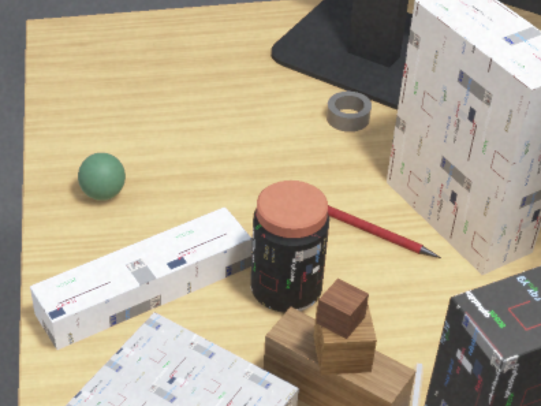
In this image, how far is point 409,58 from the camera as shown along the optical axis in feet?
3.29

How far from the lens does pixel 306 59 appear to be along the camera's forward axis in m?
1.25

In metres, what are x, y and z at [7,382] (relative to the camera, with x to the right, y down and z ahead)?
(-0.505, 0.344, 1.973)

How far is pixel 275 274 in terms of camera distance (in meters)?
0.94

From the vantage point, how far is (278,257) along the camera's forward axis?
0.92m

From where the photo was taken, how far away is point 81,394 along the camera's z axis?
2.804ft

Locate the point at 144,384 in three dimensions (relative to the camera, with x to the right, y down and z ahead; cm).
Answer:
(-10.5, 15.1, 86.5)

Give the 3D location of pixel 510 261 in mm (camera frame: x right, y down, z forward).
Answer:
(226, 57, 1032)

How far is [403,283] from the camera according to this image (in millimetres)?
1009

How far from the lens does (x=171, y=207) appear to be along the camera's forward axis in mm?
1074

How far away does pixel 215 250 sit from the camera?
975 millimetres

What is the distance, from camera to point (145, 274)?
0.95 metres
